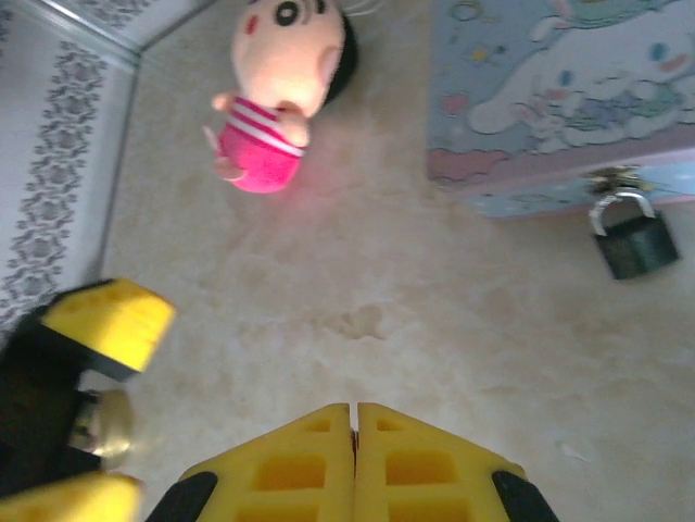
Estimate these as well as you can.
**Question:** Can you tell me which is farther away, point x=8, y=137 or the padlock near x=635, y=245?
[A] the padlock near x=635, y=245
[B] point x=8, y=137
**Answer:** [B]

